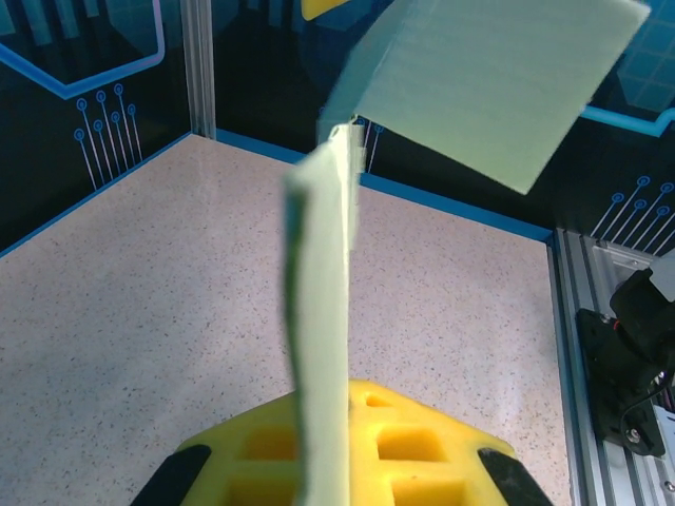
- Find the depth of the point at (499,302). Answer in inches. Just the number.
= 23.0
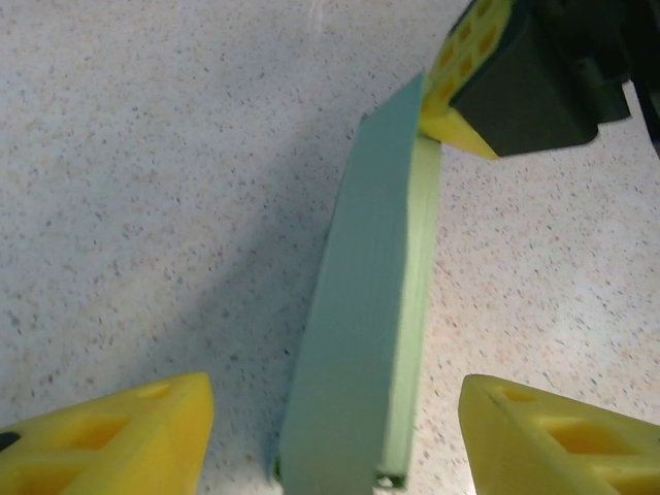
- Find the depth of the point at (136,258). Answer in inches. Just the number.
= 9.6
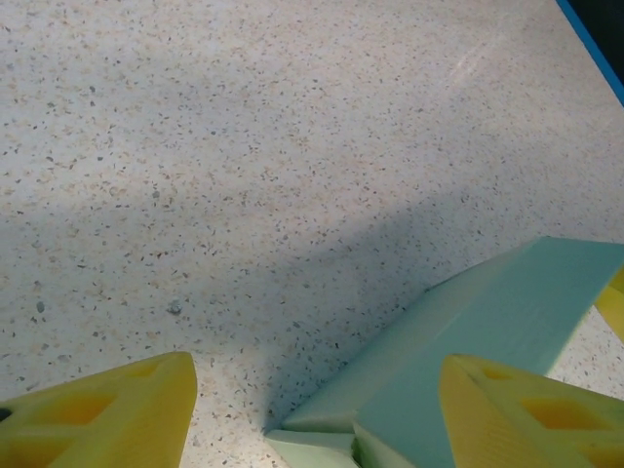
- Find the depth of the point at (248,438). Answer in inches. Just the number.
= 7.9
